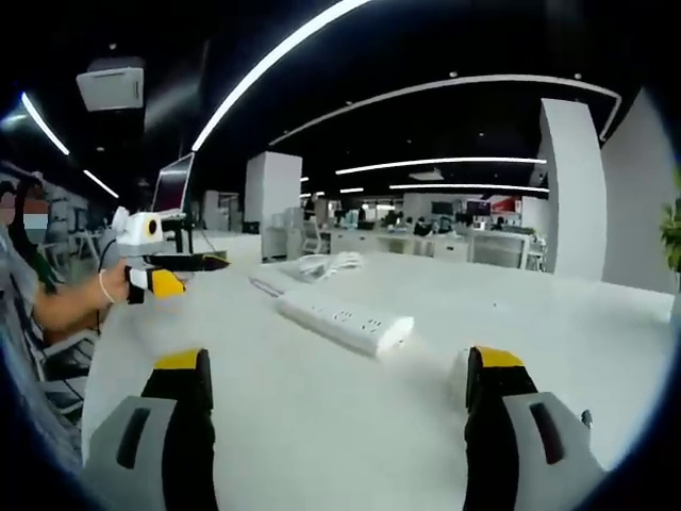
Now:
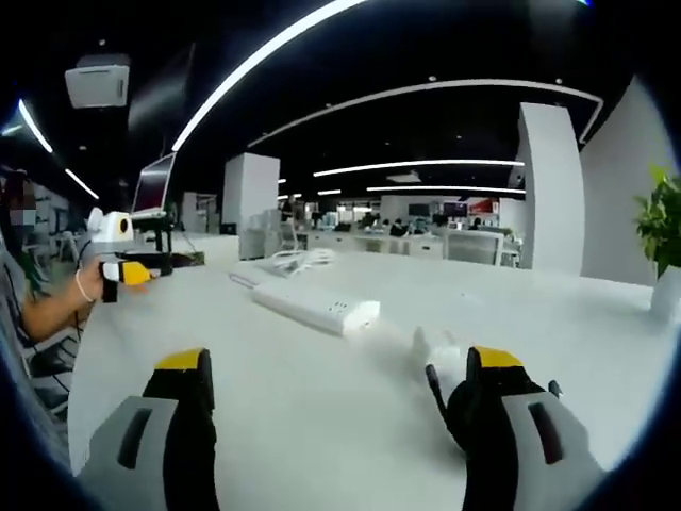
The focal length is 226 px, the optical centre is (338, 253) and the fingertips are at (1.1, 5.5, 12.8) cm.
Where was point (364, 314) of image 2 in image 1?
[398, 331]
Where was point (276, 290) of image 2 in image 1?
[303, 300]
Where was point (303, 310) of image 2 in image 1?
[334, 327]
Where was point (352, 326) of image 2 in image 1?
[386, 346]
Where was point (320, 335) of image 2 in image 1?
[352, 355]
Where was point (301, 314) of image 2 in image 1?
[332, 331]
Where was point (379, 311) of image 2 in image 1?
[412, 327]
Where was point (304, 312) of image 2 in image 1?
[336, 329]
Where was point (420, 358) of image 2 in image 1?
[459, 384]
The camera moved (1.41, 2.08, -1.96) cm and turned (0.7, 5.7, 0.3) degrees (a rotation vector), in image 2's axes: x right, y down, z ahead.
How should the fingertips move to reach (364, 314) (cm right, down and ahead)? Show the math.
Same point in image 1: (398, 331)
Lens distortion: too large to triangulate
Depth by eye: about 29.2 cm
Right of the camera: about 3.4 cm
Down from the camera: about 8.1 cm
Offset = (right, down, depth) - fingertips = (3.4, 8.1, 29.2) - (1.1, 5.5, 12.8) = (2.3, 2.6, 16.4) cm
If I closed now, would that point be between the fingertips? no
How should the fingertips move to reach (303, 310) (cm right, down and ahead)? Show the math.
Same point in image 1: (334, 327)
Lens distortion: small
Without the rotation = (334, 327) rotated by (-0.7, -5.7, -0.3) degrees = (312, 331)
Shift in y = 331 - 310 = 21 px
Pixels from centre = 331 - 253 = 78 px
Depth = (focal length * move down - pixels from centre * move ahead) / shift = (226 * 2.08 - 78 * (-1.96)) / 21 = (470.08 - (-152.88)) / 21 = 622.96 / 21 = 29.7 cm
Right of the camera: about -4.8 cm
Down from the camera: about 7.7 cm
Offset = (right, down, depth) - fingertips = (-4.8, 7.7, 29.7) - (1.1, 5.5, 12.8) = (-5.9, 2.2, 16.9) cm
If I closed now, would that point be between the fingertips? no
